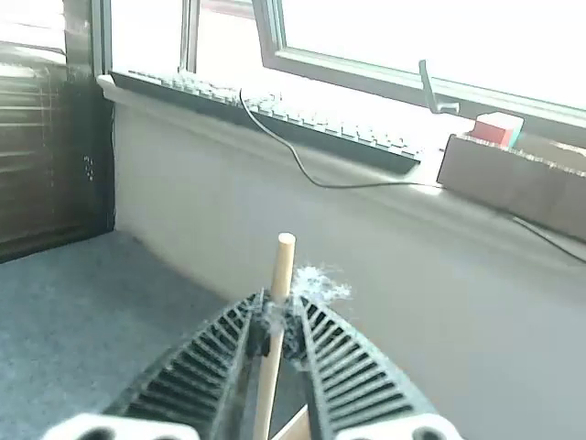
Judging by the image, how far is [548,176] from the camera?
0.33 meters

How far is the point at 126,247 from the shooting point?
726mm

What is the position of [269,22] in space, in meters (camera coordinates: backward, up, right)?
(-0.849, 0.405, -0.070)

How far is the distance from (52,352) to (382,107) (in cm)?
66.6

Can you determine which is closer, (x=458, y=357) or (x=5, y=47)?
(x=458, y=357)

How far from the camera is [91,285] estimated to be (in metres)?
0.61

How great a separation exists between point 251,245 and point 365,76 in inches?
16.45

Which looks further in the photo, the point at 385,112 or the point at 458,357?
the point at 385,112

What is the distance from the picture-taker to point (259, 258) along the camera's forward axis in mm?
582

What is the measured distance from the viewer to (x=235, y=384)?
90 mm

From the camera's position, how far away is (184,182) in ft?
2.05

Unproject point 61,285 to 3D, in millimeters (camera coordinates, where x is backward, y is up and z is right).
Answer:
(-603, -95, -352)

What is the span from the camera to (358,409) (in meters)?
0.08

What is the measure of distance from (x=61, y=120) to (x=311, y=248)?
0.43 m

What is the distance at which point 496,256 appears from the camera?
401 mm

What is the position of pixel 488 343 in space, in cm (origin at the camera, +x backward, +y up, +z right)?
(-43.1, -12.8, 19.2)

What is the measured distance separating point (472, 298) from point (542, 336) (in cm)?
7.0

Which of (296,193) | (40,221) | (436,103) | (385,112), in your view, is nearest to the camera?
(296,193)

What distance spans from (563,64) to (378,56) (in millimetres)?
308

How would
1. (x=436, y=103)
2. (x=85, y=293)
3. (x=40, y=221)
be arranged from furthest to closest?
(x=436, y=103), (x=40, y=221), (x=85, y=293)

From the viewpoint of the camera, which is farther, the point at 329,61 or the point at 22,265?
the point at 329,61

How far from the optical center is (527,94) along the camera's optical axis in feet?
2.17

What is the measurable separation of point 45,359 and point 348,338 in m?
0.51
